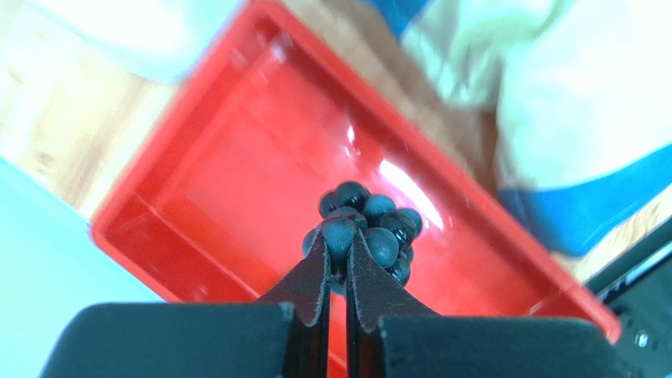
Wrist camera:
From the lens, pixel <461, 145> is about 38 centimetres away.
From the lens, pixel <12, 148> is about 45 centimetres away.
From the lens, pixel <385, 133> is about 38 centimetres away.
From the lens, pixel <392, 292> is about 9 centimetres away.
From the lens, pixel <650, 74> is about 23 centimetres away.
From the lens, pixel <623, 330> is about 41 centimetres away.
